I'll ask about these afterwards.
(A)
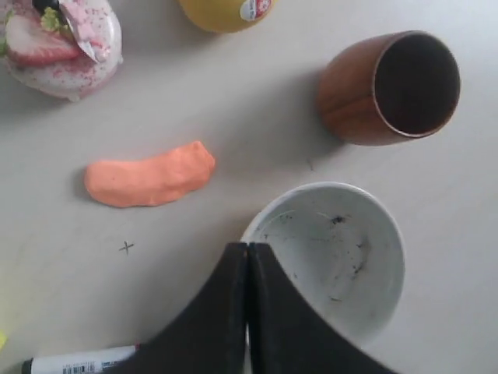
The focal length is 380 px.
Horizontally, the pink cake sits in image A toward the left.
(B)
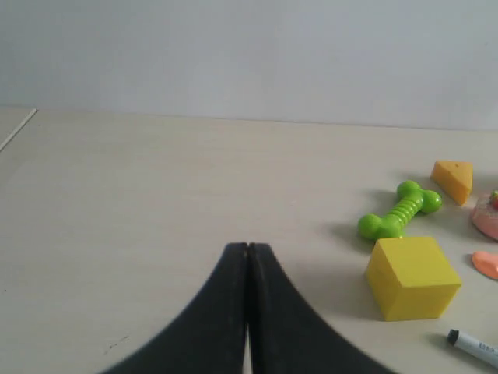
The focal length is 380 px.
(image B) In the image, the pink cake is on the right.
